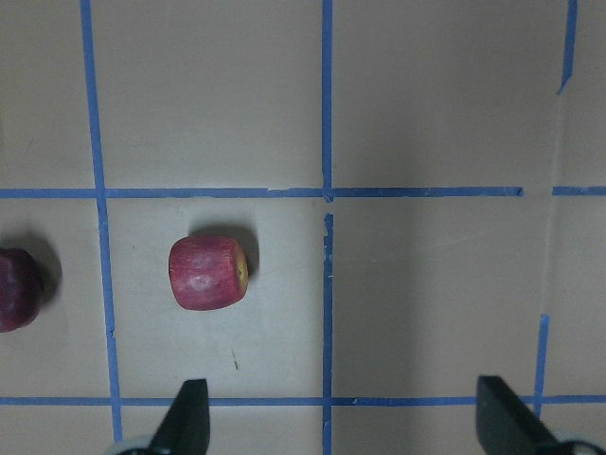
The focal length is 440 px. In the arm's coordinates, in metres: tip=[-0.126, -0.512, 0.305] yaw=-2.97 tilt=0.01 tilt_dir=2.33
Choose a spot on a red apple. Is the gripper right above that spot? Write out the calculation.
Red apple: at (208, 272)
Where the gripper would land: (317, 246)
Gap right in the picture ≈ -0.102 m
Gap up in the picture ≈ -0.011 m
Picture right, in the arm's axes = (cos(yaw), sin(yaw)) = (cos(-2.97), sin(-2.97)) = (-0.985, -0.171)
Picture up, in the arm's axes = (-sin(yaw), cos(yaw)) = (0.171, -0.985)
Move = gap right · picture right + gap up · picture up = -0.102 · (-0.985, -0.171) + (-0.011) · (0.171, -0.985) = (0.099, 0.028) m
New position = tip + move = (-0.126, -0.512) + (0.099, 0.028) = (-0.027, -0.484) m
Distance to move = √(0.099² + 0.028²) = 0.103 m
Lined up (within 0.02 m)? 0.103 ≥ 0.02, so no
